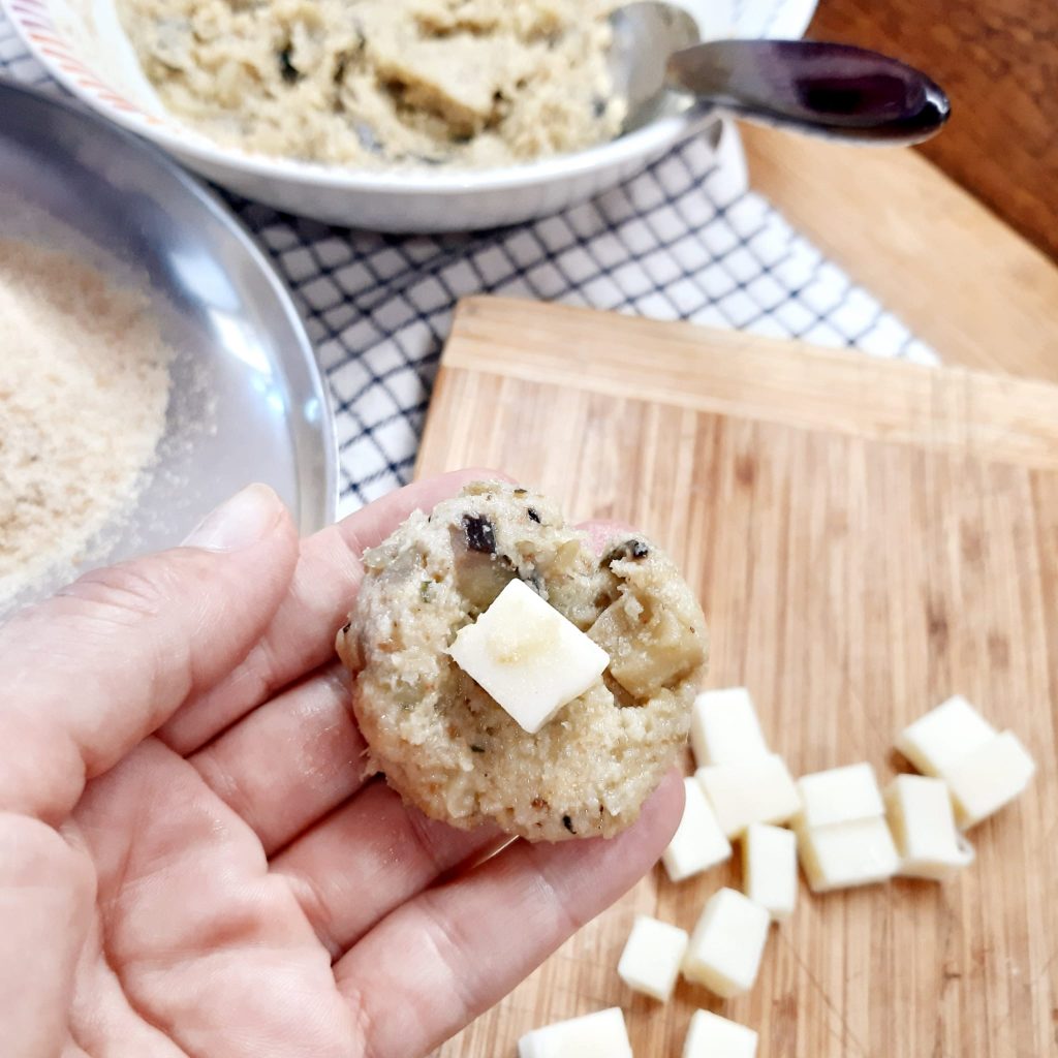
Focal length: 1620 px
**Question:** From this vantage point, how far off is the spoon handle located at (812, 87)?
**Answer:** The spoon handle located at (812, 87) sits about 51.5 centimeters away.

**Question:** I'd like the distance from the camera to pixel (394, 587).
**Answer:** 42.0 centimeters or so.

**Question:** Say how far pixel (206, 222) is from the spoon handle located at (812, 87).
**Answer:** Around 20.2 centimeters, point to point.

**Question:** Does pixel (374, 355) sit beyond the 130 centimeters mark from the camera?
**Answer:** Nope

